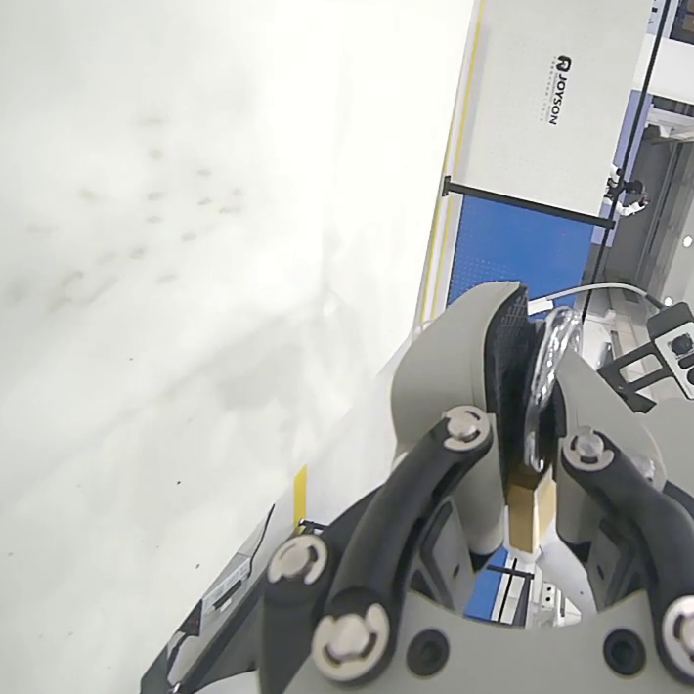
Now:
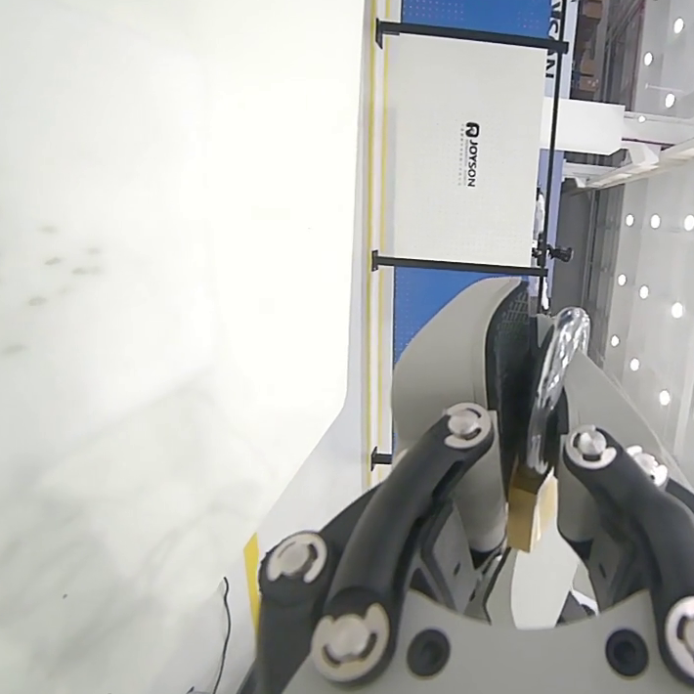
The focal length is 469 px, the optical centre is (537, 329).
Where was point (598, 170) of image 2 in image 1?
[686, 121]
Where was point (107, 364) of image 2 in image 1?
[234, 293]
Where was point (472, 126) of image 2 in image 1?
[564, 60]
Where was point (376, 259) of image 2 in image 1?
[448, 185]
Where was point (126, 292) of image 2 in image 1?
[256, 230]
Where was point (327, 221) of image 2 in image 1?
[422, 161]
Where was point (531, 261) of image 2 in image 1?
[600, 209]
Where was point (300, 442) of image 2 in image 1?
[370, 366]
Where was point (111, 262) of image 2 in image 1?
[248, 202]
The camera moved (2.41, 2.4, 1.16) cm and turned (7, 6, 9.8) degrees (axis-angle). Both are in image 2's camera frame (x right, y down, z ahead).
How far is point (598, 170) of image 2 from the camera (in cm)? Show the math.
In image 1: (686, 121)
Lens distortion: small
Corrected for the turn = (686, 121) rotated by (-7, -6, -9.8) degrees = (598, 174)
Shift in y = 174 - 170 = 4 px, too small to triangulate
Estimated depth ≈ 1124.1 cm
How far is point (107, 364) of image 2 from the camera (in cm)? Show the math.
In image 1: (234, 293)
Lens distortion: too large to triangulate
Estimated depth ≈ 22.8 cm
